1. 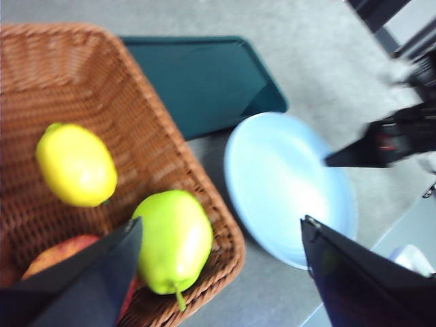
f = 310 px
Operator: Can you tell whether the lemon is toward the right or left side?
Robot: Left.
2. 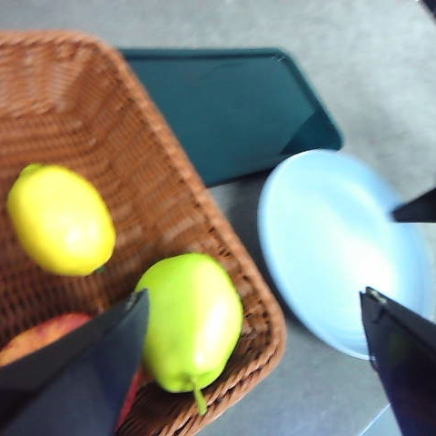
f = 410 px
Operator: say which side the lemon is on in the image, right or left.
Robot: Left.
